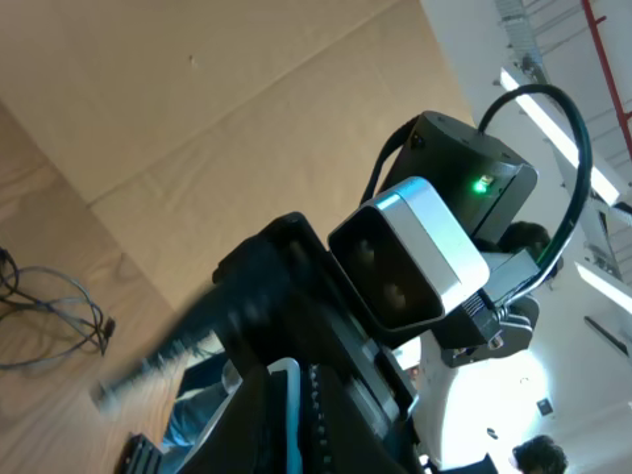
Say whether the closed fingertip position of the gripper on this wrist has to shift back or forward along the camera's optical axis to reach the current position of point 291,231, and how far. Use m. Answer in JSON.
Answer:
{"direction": "forward", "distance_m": 0.097}

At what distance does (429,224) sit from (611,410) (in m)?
5.209

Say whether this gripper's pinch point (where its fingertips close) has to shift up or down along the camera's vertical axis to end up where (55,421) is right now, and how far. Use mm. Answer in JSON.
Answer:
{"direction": "down", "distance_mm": 220}

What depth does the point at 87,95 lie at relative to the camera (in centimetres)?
79.7

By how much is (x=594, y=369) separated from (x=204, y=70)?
4541 millimetres

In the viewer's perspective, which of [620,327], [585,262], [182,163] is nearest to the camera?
[182,163]

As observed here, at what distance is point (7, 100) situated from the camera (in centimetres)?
78.8

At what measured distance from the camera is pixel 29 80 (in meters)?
0.778

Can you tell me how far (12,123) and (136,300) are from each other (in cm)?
41.9

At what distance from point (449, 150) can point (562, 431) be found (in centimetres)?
508.9

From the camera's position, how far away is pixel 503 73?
124.59 inches

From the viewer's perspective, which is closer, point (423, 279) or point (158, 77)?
point (423, 279)

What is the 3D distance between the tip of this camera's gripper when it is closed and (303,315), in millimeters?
79

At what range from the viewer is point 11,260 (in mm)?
625

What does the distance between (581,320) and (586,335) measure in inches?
6.67

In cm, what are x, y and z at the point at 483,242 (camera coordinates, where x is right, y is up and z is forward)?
(8.9, -0.3, 23.3)

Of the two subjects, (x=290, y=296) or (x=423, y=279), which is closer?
(x=423, y=279)

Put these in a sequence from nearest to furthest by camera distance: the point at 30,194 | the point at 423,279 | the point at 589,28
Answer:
the point at 423,279, the point at 30,194, the point at 589,28

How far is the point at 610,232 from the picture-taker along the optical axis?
3.445 m

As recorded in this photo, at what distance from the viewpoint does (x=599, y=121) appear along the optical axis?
9.989 feet

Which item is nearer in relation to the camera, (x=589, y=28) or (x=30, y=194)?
(x=30, y=194)

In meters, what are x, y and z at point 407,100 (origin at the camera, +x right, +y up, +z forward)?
(0.178, 0.267, 0.849)

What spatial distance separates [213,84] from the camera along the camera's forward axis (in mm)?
808

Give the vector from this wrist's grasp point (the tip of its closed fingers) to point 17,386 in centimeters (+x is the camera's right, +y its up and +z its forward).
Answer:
(-38.5, -16.2, 43.9)

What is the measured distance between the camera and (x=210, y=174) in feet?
2.870

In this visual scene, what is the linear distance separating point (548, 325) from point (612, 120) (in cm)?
179.7

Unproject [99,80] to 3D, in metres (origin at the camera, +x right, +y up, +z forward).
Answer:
(-0.413, 0.297, 0.788)
